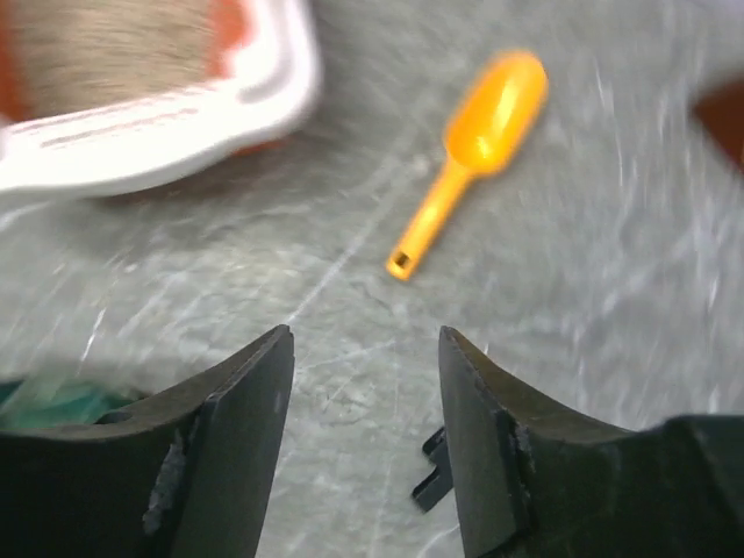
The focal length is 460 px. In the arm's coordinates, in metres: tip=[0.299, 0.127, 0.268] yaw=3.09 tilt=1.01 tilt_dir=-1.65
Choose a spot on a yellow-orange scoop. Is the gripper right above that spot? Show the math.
Yellow-orange scoop: at (492, 122)
Where the gripper would land: (367, 336)
Offset right in the picture ~ 0.107 m
Offset up in the picture ~ 0.183 m
Picture right, in the arm's axes = (cos(yaw), sin(yaw)) = (cos(3.09), sin(3.09)) = (-0.999, 0.052)
Picture up, in the arm's axes = (-sin(yaw), cos(yaw)) = (-0.052, -0.999)
Move = offset right * picture right + offset up * picture up = 0.107 * (-0.999, 0.052) + 0.183 * (-0.052, -0.999) = (-0.116, -0.177) m
Target = tip + move = (0.299, 0.127) + (-0.116, -0.177) = (0.183, -0.050) m
Length of the move = sqrt((-0.116)**2 + (-0.177)**2) = 0.212 m
Lined up (within 0.02 m)? 0.212 >= 0.02, so no
